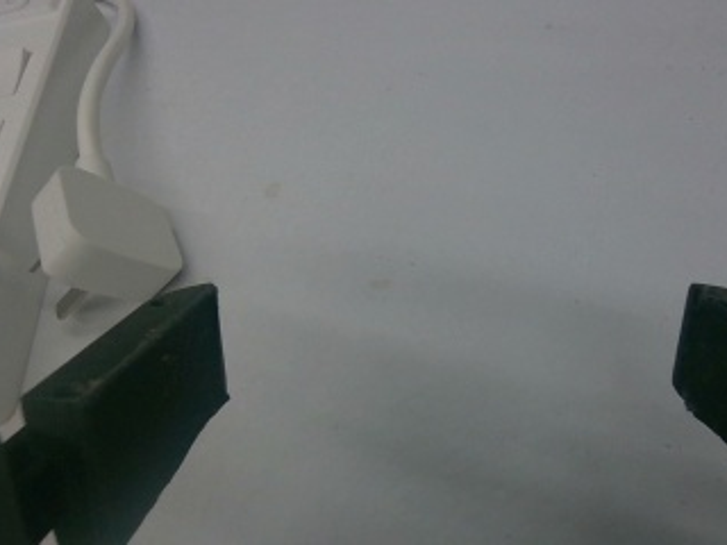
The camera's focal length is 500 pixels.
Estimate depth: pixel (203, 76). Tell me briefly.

It's about 22.9 cm away.

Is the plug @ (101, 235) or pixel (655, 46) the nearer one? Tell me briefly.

Looks like the plug @ (101, 235).

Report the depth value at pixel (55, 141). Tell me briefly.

Its depth is about 20.0 cm.

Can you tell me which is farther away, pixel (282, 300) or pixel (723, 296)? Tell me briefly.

It would be pixel (282, 300).

